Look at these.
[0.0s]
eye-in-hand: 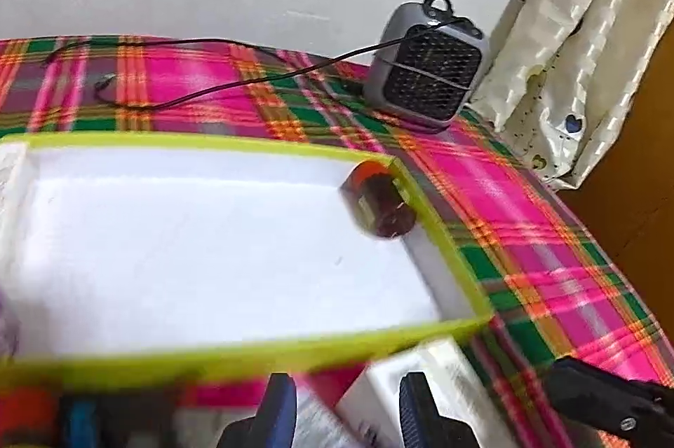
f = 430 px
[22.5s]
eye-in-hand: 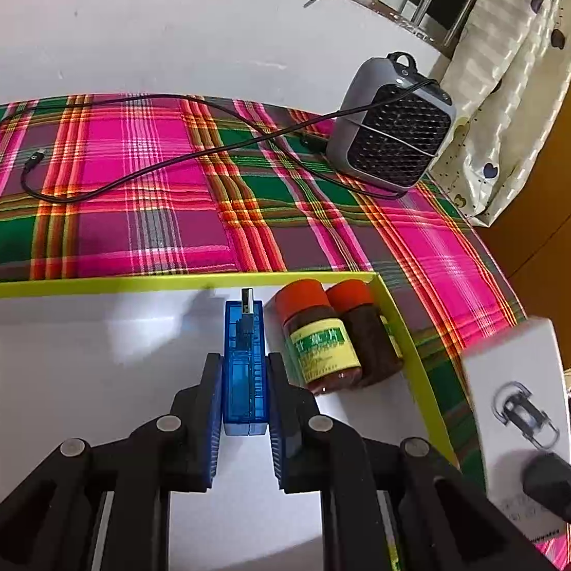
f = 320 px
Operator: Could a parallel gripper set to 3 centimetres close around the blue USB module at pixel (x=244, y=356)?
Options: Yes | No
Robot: Yes
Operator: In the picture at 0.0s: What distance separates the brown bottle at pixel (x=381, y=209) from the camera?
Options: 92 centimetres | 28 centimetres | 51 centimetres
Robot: 28 centimetres
